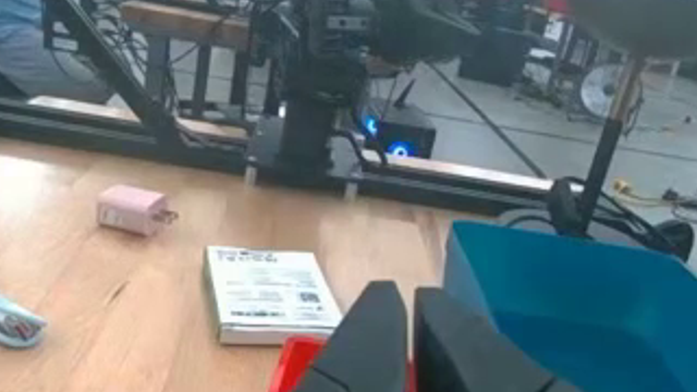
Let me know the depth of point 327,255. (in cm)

From the viewpoint of this photo, point 327,255 is 60.0 cm away.

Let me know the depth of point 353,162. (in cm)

From the viewpoint of this photo, point 353,162 is 77.9 cm away.

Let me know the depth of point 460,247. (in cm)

From the viewpoint of this photo, point 460,247 is 49.5 cm away.

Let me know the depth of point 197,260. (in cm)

From the viewpoint of this photo, point 197,260 is 54.6 cm away.

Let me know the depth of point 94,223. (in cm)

From the viewpoint of this photo, point 94,223 is 57.7 cm away.

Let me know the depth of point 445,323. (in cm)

From the viewpoint of this photo, point 445,323 is 9.0 cm away.

